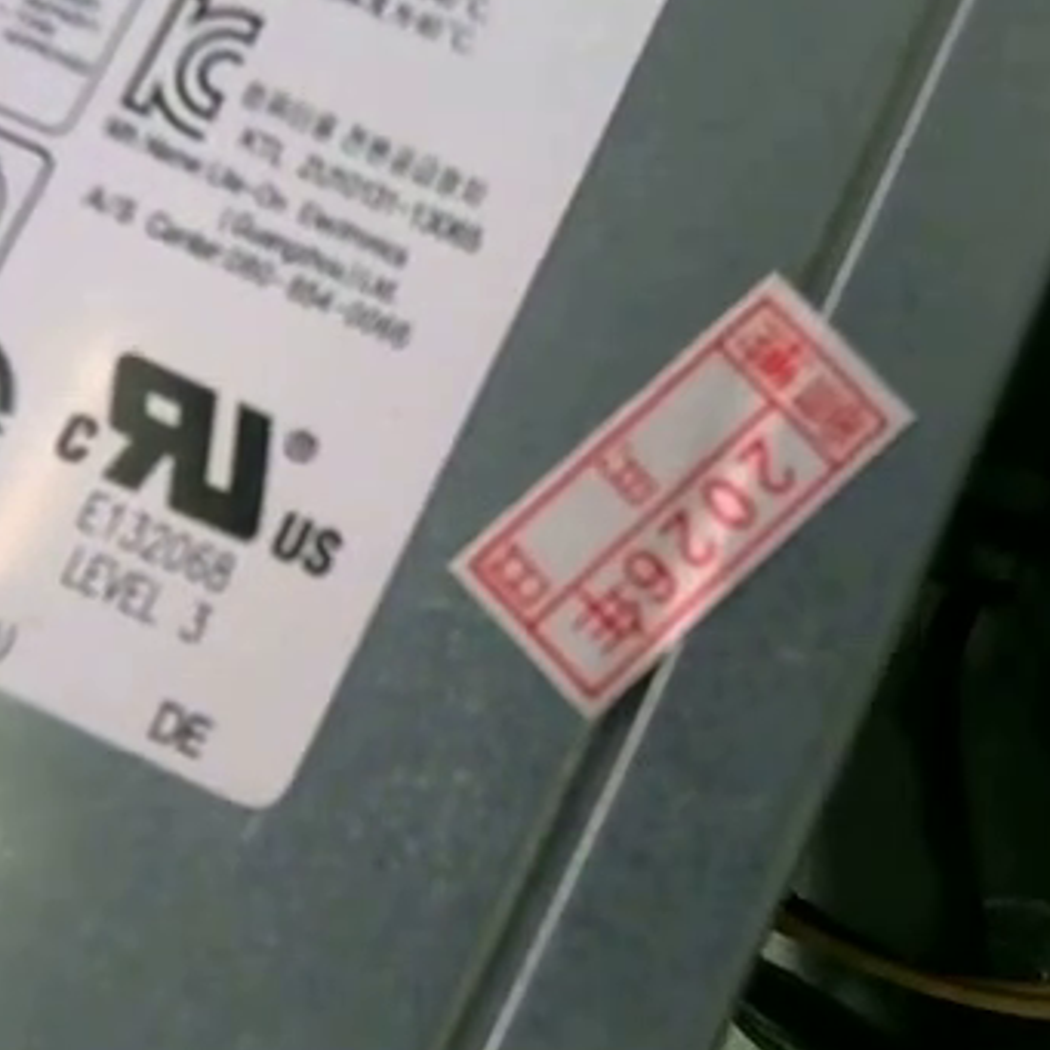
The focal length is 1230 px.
[request] Need the red-and-white sticker seen at (x=682, y=494)'s length.
[reply] 1.5 centimetres
[request] the depth at the red-and-white sticker seen at (x=682, y=494)?
(A) 2.0 centimetres
(B) 4.1 centimetres
[reply] B
